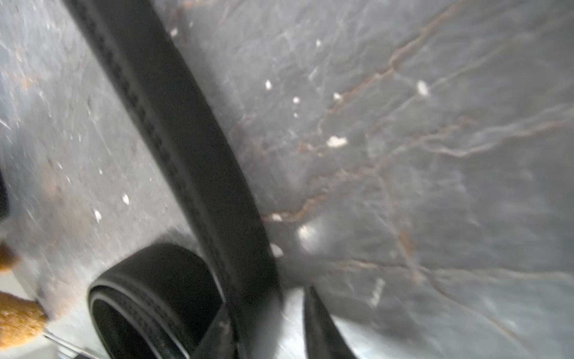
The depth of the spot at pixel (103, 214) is 16 centimeters.
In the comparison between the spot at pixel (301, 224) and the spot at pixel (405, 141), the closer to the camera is the spot at pixel (405, 141).
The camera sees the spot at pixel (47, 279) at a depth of 29 centimeters.
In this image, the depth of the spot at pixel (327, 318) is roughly 7 centimeters.
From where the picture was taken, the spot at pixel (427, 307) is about 7 centimeters away.
